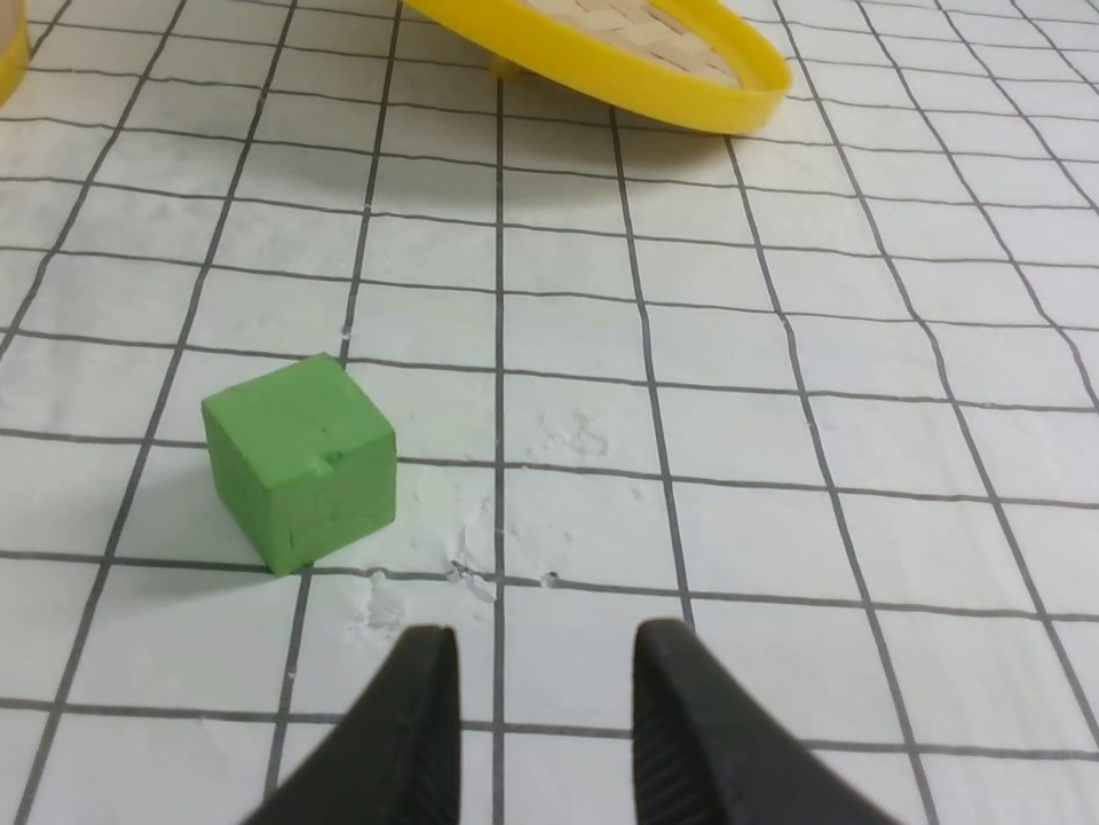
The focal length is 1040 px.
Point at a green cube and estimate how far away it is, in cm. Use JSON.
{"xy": [300, 433], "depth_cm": 24.1}
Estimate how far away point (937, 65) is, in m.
0.503
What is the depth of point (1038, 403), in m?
0.328
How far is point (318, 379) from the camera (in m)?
0.253
